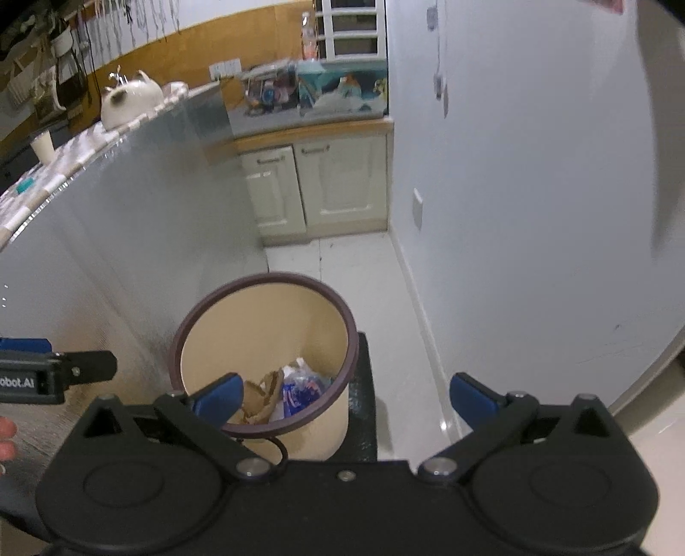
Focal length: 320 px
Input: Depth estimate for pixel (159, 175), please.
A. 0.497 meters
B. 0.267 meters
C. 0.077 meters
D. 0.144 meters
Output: A.
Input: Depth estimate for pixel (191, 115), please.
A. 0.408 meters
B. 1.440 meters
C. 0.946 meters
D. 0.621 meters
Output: D.
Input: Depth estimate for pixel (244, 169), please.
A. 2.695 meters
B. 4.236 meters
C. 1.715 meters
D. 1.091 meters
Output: D.
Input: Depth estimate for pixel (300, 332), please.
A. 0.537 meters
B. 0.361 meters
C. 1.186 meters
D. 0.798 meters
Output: A.
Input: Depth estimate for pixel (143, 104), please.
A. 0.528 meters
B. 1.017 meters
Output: A.
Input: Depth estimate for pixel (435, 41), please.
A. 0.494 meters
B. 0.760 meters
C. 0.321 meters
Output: A.
